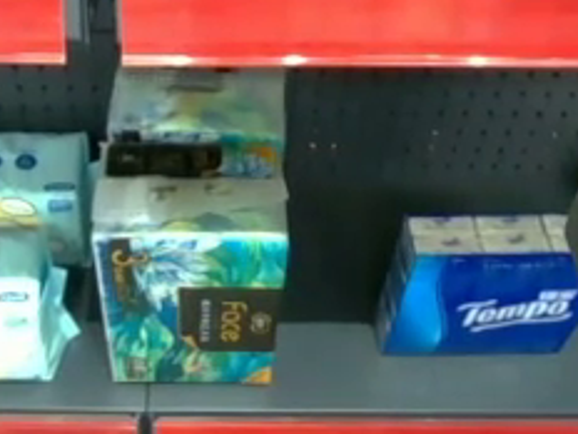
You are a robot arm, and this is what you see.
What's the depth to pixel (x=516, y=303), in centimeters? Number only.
66.0
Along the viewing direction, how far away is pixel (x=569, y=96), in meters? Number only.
0.801
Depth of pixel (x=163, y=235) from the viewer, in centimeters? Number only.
52.9
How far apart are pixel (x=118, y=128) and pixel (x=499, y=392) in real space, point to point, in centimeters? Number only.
38.0
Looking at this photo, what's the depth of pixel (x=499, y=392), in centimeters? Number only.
69.1
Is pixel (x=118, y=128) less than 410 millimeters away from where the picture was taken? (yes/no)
no
